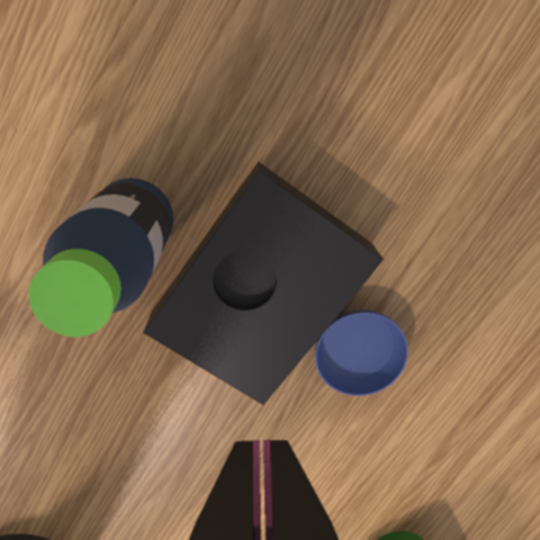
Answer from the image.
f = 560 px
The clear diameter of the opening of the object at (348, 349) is 0.053 meters.
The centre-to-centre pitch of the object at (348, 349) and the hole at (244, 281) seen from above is 0.086 meters.
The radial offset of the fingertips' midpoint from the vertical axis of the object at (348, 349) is 0.090 meters.
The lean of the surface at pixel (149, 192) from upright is 0°.
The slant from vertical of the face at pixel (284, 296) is 90°.
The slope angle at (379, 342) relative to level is 0°.
